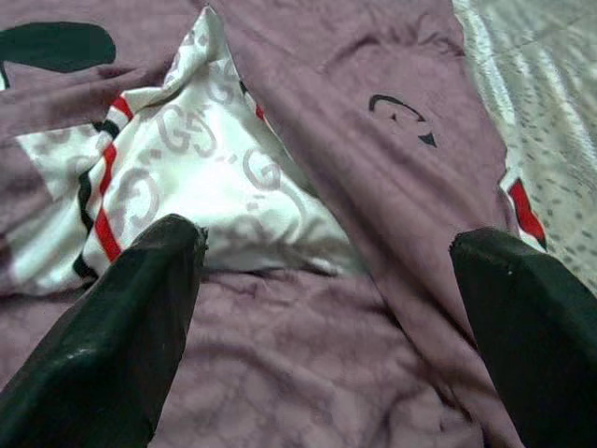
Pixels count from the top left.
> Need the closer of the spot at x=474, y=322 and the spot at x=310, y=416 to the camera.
Between the spot at x=310, y=416 and the spot at x=474, y=322, the nearer to the camera turns out to be the spot at x=474, y=322.
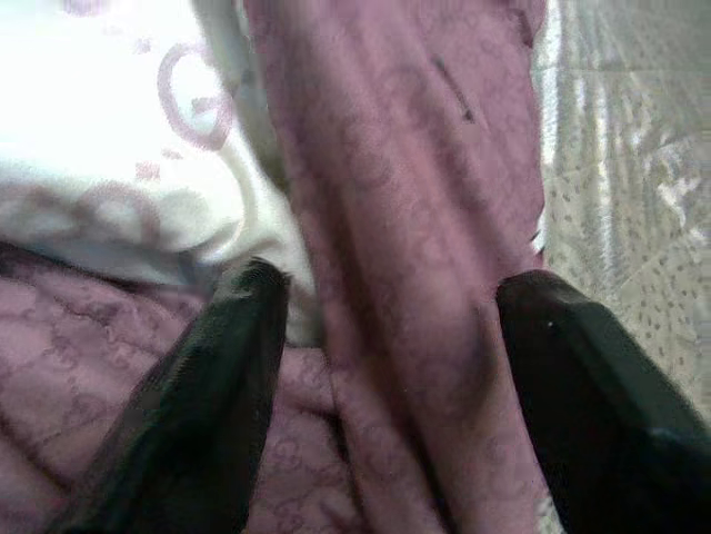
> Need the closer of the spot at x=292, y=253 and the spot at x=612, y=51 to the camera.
Between the spot at x=612, y=51 and the spot at x=292, y=253, the nearer to the camera turns out to be the spot at x=292, y=253.
